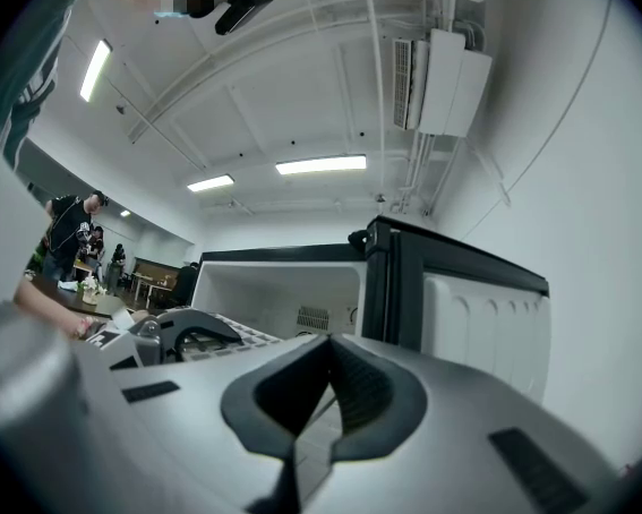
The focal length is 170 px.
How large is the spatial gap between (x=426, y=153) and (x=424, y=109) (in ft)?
2.889

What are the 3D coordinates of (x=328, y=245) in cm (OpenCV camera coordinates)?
(0.9, -1.3, 19.1)

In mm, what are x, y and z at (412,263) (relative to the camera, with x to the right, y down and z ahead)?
(64, 5, 109)

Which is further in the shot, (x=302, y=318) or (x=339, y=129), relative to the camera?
(x=339, y=129)

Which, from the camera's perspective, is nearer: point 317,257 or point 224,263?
point 317,257

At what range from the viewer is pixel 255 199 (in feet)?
11.924

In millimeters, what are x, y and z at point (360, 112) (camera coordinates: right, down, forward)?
(493, -1869, 1744)

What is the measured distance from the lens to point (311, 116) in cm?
189.9

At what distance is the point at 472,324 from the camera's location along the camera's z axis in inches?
4.74

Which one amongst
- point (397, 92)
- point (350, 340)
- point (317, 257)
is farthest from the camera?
point (397, 92)

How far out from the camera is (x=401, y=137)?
1909 mm

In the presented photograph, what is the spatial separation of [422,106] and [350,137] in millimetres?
1170

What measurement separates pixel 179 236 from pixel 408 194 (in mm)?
5400

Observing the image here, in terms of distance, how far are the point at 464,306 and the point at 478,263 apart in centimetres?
4.4

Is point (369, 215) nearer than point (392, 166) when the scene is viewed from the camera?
No

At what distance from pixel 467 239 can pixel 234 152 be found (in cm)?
396.0

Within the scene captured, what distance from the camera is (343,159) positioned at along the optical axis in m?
1.860

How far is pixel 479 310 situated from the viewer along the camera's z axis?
12.6cm

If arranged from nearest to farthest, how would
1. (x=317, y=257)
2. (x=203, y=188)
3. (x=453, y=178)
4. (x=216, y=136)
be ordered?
(x=317, y=257) → (x=453, y=178) → (x=216, y=136) → (x=203, y=188)

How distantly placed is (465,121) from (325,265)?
2.123 m

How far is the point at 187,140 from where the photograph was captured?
2.313 meters

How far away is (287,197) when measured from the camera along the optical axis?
11.275 feet

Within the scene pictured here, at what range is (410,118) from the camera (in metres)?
1.255
